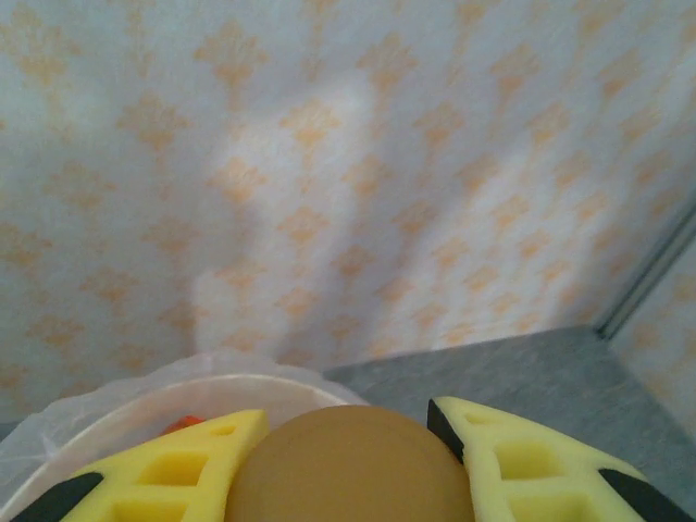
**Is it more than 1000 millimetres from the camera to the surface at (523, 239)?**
Nope.

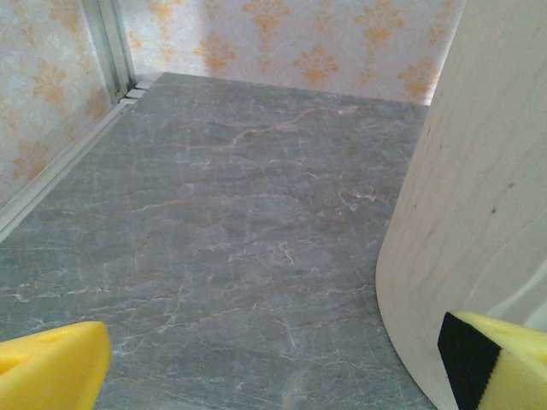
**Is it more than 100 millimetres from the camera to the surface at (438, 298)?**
Yep.

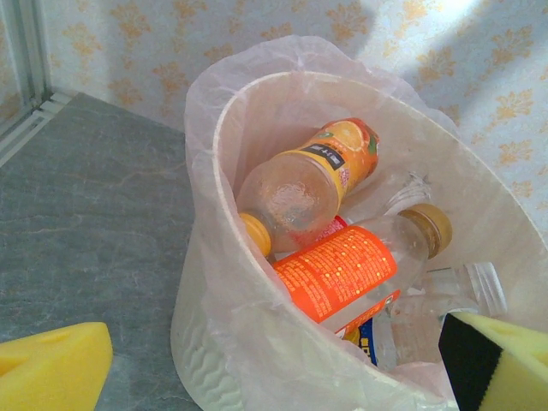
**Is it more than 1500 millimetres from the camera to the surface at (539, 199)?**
Nope.

